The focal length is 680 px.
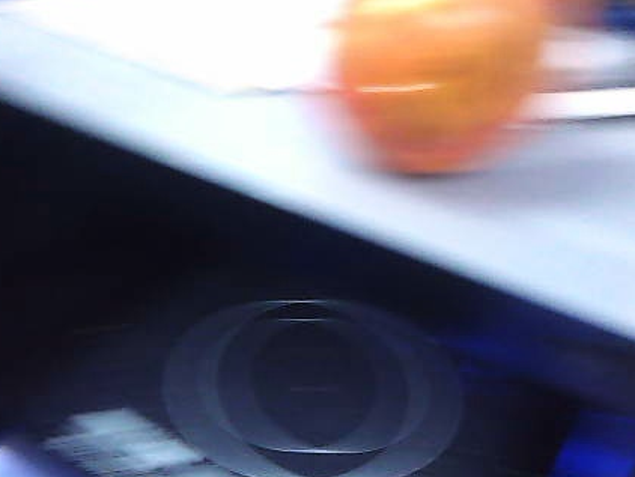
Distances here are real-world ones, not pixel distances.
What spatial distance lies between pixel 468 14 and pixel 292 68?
4.99 inches

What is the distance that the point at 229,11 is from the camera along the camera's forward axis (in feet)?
1.145

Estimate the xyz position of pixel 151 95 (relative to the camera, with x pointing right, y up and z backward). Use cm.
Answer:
(-6.3, 5.4, -25.7)

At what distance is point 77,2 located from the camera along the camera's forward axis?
339 mm

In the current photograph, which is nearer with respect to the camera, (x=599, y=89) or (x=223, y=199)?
(x=223, y=199)

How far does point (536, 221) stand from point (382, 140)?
52 mm

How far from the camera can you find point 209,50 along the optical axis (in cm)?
29.8

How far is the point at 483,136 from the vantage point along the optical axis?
0.630 feet

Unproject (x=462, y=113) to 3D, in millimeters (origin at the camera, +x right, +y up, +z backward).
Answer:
(39, 33, -183)

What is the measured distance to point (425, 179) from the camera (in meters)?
0.219

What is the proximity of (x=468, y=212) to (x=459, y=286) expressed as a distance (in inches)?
1.15

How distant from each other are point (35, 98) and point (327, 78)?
11.6cm

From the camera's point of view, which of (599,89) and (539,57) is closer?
(539,57)

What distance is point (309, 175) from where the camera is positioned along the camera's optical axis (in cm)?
21.6

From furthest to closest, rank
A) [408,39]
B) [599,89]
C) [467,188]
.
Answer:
1. [599,89]
2. [467,188]
3. [408,39]

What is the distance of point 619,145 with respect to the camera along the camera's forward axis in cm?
25.6

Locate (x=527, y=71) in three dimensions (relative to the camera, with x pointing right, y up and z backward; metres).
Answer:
(0.056, 0.045, -0.183)

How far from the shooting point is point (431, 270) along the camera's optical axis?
0.187 meters

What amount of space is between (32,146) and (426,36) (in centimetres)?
15.6

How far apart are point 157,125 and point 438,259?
112mm

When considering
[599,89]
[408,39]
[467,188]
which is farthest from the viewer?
[599,89]

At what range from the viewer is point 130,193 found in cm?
23.5

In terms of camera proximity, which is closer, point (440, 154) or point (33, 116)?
point (440, 154)
